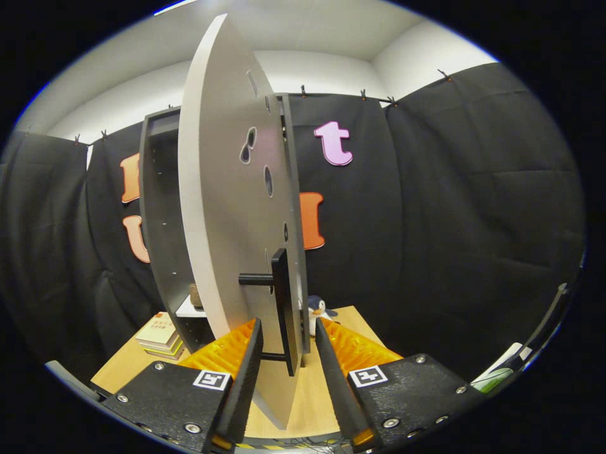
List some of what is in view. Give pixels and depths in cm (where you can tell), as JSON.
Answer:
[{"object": "white shelf", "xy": [190, 309], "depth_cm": 45.9}, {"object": "shoe cabinet door", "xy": [228, 207]}]

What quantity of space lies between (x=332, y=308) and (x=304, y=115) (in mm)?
1175

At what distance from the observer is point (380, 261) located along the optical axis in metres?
1.025

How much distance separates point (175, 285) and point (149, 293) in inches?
26.24

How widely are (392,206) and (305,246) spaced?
1.646 feet

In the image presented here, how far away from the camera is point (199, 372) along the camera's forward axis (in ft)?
0.193

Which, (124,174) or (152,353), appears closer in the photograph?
(152,353)

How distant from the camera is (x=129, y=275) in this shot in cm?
85.7

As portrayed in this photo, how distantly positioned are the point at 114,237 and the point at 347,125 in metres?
1.453

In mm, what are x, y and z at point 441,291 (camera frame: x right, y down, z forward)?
(681, 343, 791)

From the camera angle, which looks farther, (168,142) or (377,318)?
(377,318)

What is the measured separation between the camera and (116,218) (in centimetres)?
80.0

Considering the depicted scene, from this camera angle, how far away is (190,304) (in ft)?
1.605

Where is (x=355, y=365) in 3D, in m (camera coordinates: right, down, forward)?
(0.027, 0.075, 0.075)

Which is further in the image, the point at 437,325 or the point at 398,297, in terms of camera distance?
the point at 398,297

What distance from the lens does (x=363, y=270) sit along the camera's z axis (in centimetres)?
103.0

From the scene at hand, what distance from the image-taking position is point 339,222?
0.991 meters

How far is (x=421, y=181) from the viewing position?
86.7 cm
